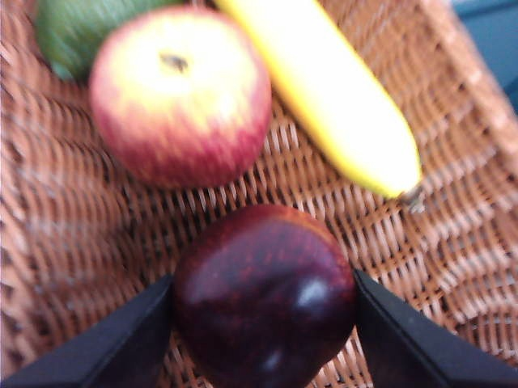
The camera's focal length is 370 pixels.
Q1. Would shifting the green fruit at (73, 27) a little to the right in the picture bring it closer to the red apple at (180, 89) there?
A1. yes

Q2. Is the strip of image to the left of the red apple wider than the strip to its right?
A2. no

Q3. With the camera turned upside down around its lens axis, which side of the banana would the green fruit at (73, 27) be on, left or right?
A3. right

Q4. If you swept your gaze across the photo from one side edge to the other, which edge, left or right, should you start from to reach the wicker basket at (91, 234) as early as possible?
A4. left

